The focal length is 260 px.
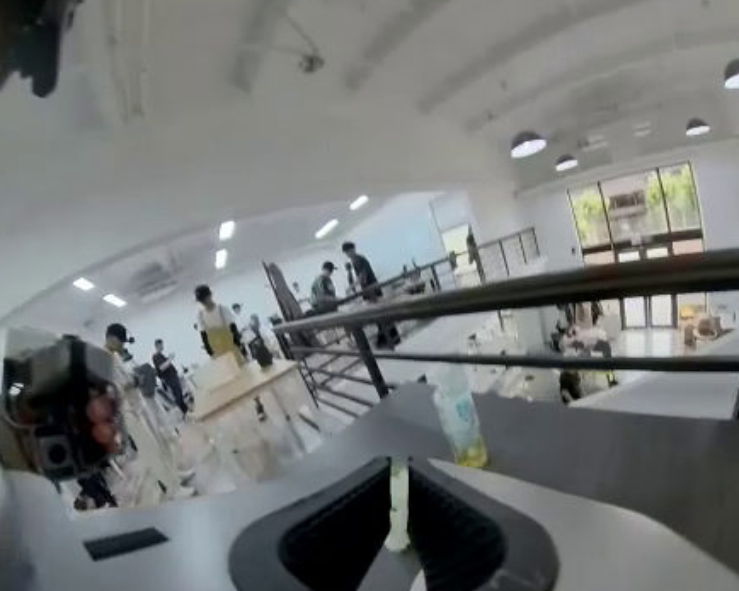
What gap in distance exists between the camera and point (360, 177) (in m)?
3.514

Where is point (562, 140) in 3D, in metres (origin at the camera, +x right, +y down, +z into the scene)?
(4.036, -3.561, 4.397)

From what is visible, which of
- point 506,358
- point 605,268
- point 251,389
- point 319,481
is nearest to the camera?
point 605,268

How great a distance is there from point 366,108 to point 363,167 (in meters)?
1.001

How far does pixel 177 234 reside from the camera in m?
2.287

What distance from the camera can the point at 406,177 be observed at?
156.29 inches

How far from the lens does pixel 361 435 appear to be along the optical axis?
2.112ft

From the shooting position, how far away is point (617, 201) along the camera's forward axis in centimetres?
451.9

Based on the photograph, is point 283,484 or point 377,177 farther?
point 377,177

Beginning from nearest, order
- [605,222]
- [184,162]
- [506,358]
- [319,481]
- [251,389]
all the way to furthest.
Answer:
[319,481] < [506,358] < [251,389] < [184,162] < [605,222]

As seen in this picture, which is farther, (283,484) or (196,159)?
(196,159)

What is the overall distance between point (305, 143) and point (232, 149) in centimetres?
88.7

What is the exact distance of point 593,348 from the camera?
4.330 m

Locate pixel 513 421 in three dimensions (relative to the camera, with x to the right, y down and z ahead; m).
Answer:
(0.308, 0.266, 0.458)

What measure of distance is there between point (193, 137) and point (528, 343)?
26.533ft

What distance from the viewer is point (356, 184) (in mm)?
3492

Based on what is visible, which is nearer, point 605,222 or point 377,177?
point 377,177

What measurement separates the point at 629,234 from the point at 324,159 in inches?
272.58

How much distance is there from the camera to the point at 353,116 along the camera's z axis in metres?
3.408

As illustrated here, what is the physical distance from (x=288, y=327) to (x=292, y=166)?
2045 mm

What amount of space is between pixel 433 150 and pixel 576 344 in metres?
5.125

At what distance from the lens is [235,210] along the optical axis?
2.612 metres

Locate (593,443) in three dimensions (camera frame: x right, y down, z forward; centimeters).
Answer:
(39.0, 24.9, 30.4)
